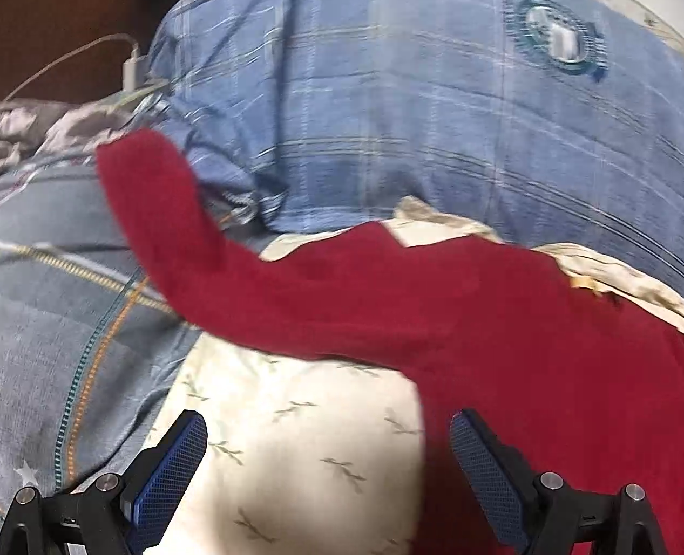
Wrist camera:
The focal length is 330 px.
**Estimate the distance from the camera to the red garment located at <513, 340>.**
roughly 27.1 cm

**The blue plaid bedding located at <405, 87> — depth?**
roughly 41.3 cm

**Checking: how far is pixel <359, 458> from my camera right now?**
roughly 21.4 cm

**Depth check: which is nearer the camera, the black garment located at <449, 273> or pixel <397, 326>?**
black garment not found

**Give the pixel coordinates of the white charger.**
<132, 68>

